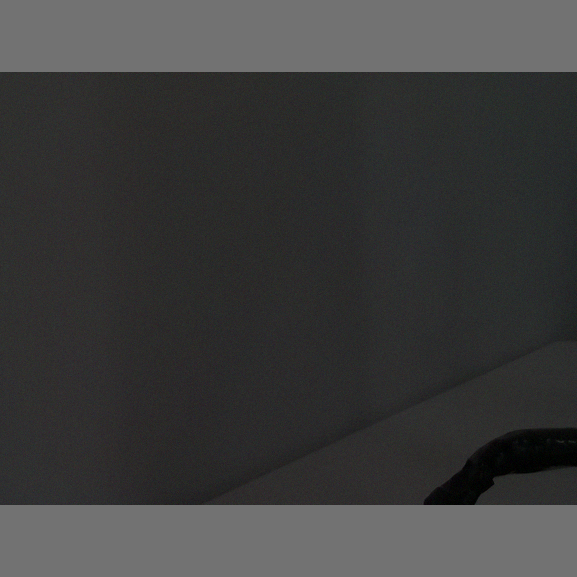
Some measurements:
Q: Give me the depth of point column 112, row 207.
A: 39.2 centimetres
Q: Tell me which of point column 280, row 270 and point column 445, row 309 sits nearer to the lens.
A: point column 280, row 270
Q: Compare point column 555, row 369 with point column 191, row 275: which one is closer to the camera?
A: point column 191, row 275
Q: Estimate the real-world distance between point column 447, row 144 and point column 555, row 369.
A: 36.1 centimetres
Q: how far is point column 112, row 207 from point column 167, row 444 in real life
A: 19.8 centimetres
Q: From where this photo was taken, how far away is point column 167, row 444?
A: 45.4 centimetres
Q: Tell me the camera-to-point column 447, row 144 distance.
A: 62.9 centimetres
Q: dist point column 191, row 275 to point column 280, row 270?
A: 9.4 centimetres
